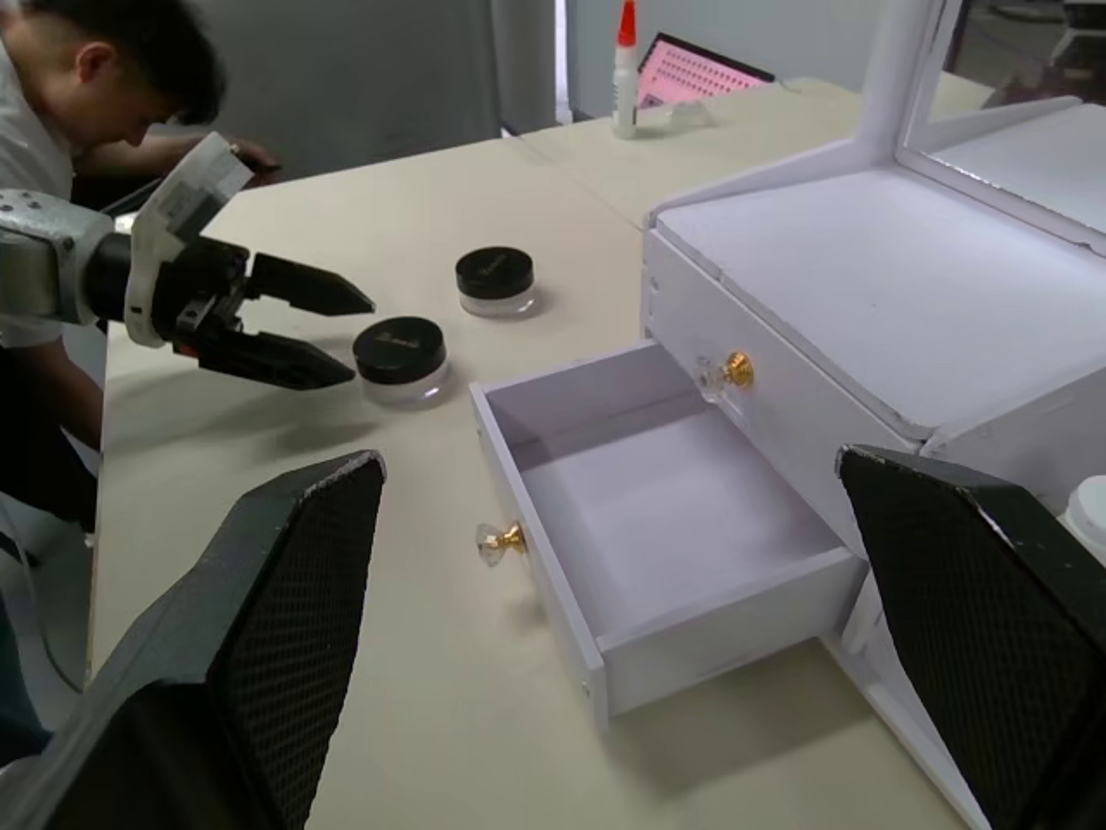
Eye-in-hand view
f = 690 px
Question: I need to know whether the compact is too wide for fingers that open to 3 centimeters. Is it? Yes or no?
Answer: Yes

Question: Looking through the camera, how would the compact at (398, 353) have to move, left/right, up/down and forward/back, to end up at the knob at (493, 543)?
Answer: Right by 6.4 centimeters, down by 8.5 centimeters, back by 11.6 centimeters

